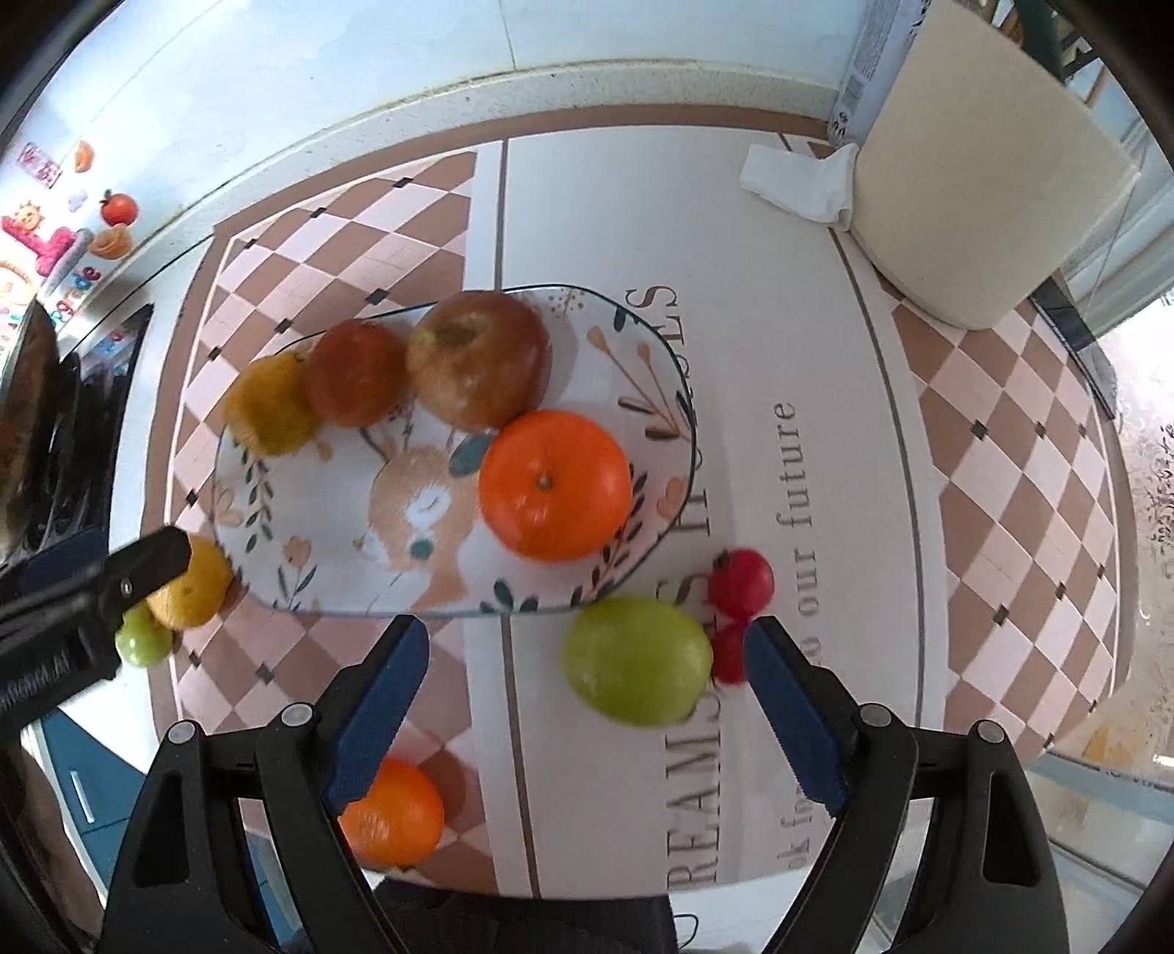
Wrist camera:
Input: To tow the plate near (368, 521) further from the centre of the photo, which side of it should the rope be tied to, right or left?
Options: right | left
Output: left
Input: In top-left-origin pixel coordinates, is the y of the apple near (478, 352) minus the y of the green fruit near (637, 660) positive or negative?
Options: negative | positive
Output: negative
